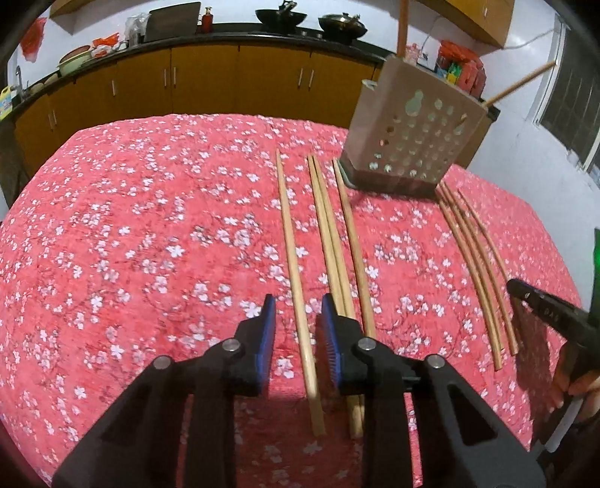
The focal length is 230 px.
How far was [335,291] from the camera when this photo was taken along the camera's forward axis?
0.484 ft

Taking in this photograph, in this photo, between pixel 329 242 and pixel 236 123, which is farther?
pixel 236 123

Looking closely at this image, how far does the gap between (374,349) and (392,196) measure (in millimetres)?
204

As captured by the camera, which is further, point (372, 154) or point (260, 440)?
point (372, 154)

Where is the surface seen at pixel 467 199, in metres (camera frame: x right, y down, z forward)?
(0.270, -0.072, 0.291)

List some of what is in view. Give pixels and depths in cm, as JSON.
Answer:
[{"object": "red flowered tablecloth", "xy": [131, 225], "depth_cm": 15.1}, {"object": "beige perforated utensil holder", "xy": [409, 142], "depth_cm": 18.8}]

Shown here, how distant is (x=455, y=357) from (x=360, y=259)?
4.41 inches

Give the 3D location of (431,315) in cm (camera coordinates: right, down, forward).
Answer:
(10.2, 5.5, 15.2)

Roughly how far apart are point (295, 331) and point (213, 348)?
64mm

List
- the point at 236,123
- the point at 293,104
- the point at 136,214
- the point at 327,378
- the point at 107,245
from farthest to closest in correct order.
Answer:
1. the point at 293,104
2. the point at 236,123
3. the point at 136,214
4. the point at 107,245
5. the point at 327,378

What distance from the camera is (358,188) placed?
0.231m

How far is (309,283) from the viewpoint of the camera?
15.2 cm

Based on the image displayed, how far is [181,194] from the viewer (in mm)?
181

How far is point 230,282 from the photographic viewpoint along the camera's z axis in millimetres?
141

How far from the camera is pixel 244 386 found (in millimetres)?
62

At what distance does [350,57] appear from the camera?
91.4cm

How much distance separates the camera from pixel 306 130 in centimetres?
29.9

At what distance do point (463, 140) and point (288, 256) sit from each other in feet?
0.739
